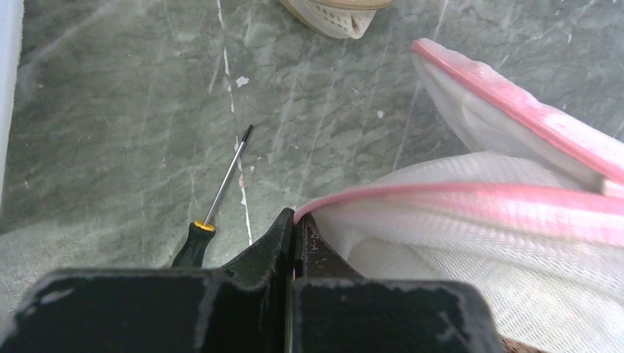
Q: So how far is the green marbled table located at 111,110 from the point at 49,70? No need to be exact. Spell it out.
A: Thirty-six millimetres
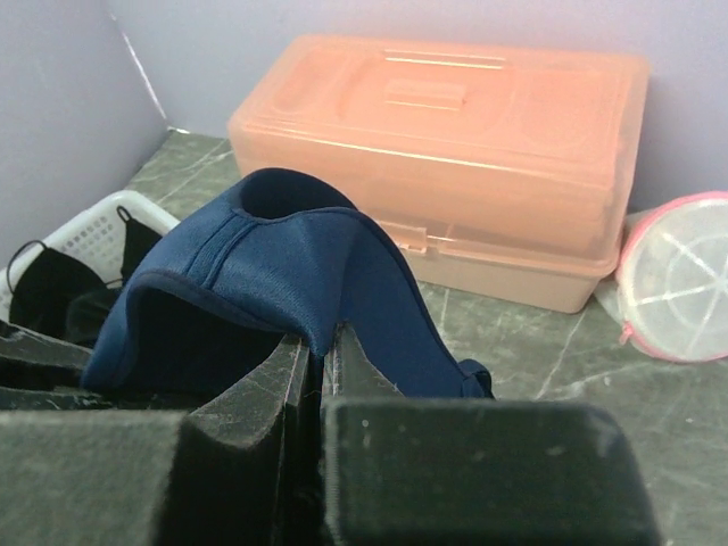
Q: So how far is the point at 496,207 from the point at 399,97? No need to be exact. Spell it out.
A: One hundred fifty-four millimetres
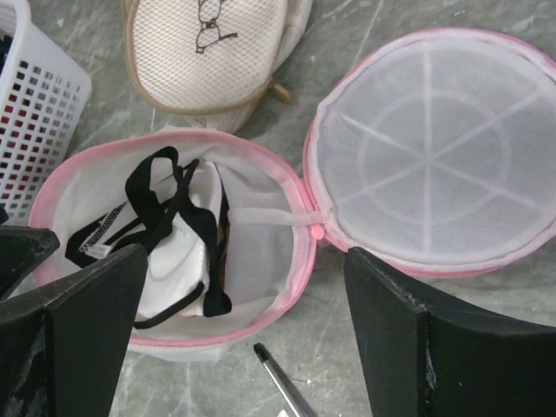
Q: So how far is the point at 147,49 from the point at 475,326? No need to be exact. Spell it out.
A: Three hundred forty-three millimetres
